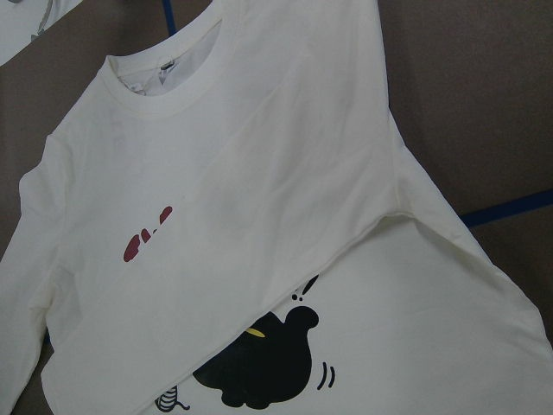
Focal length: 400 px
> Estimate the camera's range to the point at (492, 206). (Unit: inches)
About 11.0 inches
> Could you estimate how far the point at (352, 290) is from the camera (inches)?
About 12.5 inches
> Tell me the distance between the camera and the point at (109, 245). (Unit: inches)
About 17.4 inches
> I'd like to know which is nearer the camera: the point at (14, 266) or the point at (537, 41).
The point at (537, 41)
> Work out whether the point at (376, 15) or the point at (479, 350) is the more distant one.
The point at (376, 15)
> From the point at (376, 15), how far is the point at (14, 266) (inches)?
About 20.4 inches
